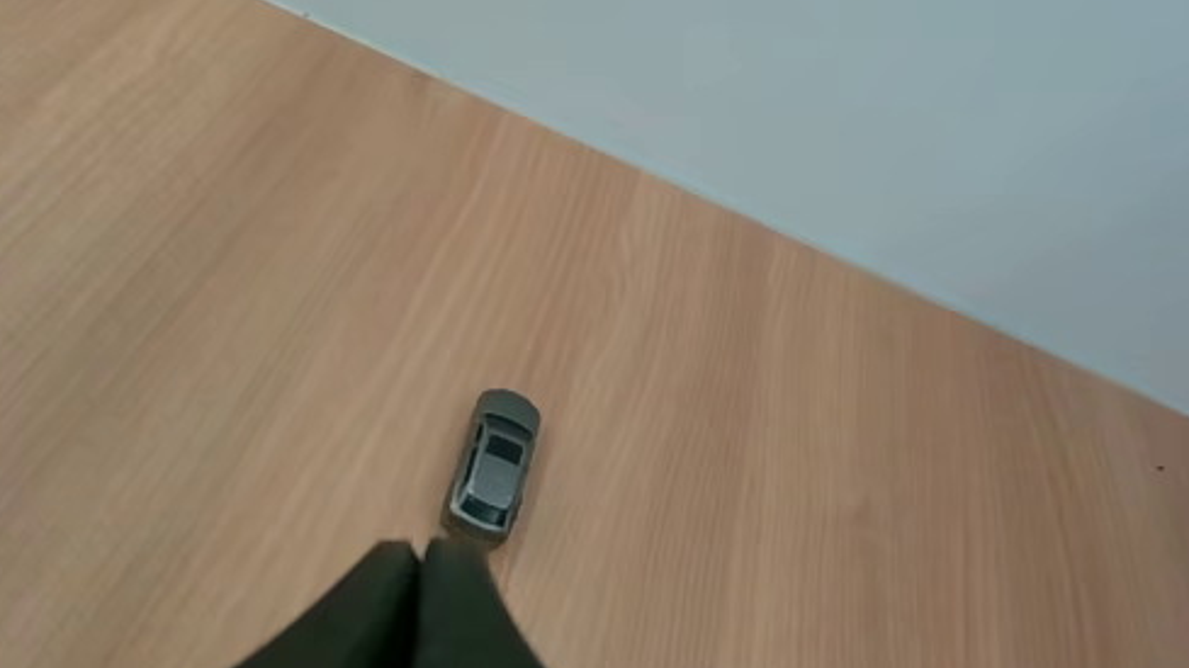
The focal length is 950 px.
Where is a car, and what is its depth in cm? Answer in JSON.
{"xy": [482, 511], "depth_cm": 33.9}
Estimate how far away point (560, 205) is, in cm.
48.6
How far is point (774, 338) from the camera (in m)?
0.475
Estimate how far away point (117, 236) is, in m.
0.384
